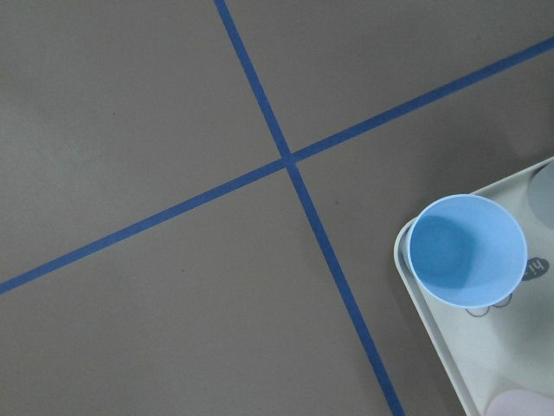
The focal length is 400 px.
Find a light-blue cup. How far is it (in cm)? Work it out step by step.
Pixel: (466, 250)
Edge pixels: (422, 212), (512, 291)
Span in the image = √((512 - 422)² + (291 - 212)²) = 120 px
True span ≈ 9.5 cm
Distance = focal length · true span / span in the image = 400 · 9.5 / 120 = 31.7 cm
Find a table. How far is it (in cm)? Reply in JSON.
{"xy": [172, 130], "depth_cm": 40.0}
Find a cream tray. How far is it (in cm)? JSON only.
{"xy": [475, 357], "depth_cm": 33.9}
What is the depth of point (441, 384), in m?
0.34
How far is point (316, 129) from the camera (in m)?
0.38
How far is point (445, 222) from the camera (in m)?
0.34
